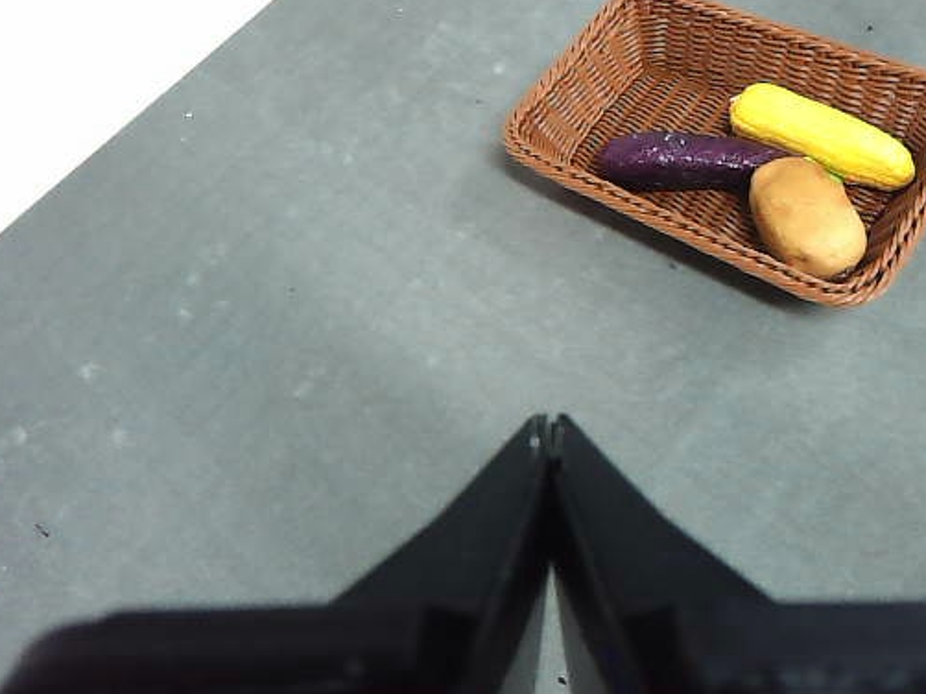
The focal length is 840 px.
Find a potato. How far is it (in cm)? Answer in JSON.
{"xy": [807, 220], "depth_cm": 53.1}
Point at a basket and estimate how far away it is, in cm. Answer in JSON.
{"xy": [659, 59], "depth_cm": 70.1}
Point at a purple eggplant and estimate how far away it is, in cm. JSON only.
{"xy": [642, 161], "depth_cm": 59.1}
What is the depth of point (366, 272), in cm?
65.3
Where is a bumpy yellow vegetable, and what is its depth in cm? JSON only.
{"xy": [770, 115], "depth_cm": 60.6}
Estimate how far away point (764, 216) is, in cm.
54.9
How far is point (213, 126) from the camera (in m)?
0.777
